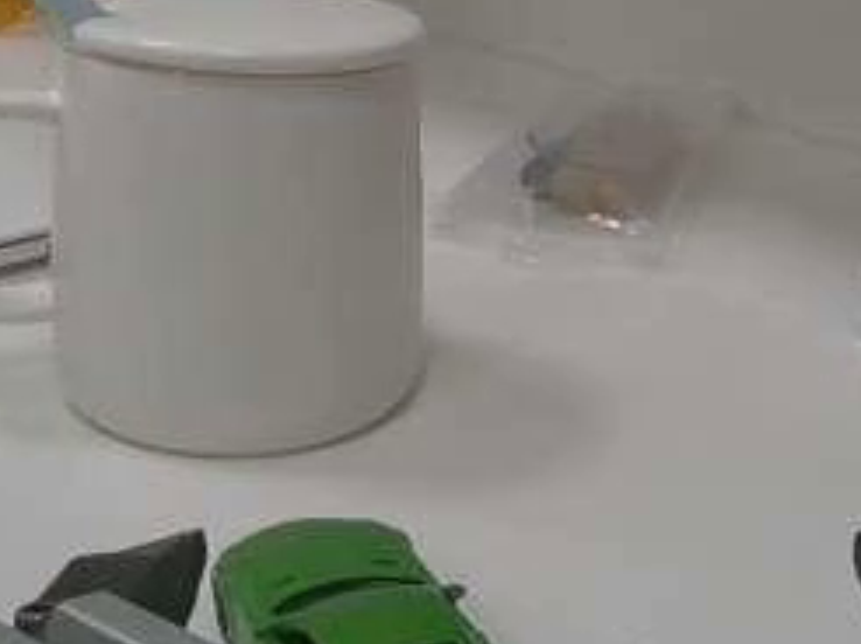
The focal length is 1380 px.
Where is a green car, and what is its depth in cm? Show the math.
Position in the image: (351, 603)
Opposite edges: (215, 606), (460, 595)
Size in pixels = √((460 − 215)² + (606 − 595)²) = 245 px
Real size ≈ 4.3 cm
Distance = focal length × real size / size in pixels = 1380 × 4.3 / 245 = 24.2 cm
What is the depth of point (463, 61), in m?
0.719
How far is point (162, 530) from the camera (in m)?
0.288
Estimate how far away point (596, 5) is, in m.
0.688
